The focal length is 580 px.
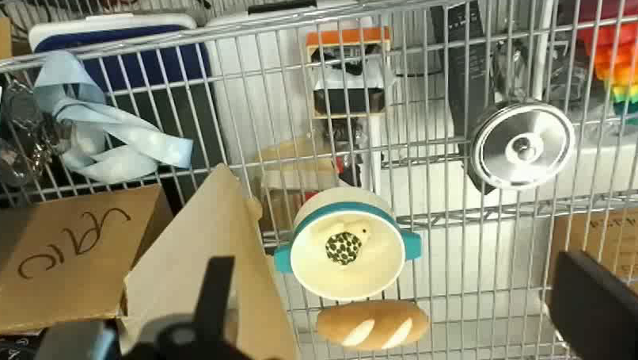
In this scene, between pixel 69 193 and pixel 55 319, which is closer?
pixel 55 319

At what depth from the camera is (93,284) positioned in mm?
521

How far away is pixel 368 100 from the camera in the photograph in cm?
99.0

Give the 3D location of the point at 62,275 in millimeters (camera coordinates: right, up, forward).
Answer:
(-244, -91, 538)

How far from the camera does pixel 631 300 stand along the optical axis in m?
0.130

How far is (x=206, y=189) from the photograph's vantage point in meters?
0.593

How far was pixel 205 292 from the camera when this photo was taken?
132mm

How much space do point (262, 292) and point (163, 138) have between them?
222 millimetres

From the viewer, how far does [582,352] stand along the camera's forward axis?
14.6cm

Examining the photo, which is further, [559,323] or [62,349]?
[559,323]

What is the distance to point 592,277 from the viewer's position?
0.143 metres

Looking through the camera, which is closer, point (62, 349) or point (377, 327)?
point (62, 349)

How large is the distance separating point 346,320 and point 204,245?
0.262 m

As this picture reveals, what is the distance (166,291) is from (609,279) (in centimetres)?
44.1

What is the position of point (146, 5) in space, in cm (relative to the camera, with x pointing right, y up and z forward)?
(-35.0, 35.1, 118.8)

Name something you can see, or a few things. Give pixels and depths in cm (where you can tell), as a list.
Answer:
- toy bread loaf (371, 325): 75.8 cm
- plastic bowl (348, 282): 70.1 cm
- white toy (344, 247): 68.3 cm
- knob (523, 147)

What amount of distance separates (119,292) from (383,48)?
0.579 m

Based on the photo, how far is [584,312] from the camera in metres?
0.146
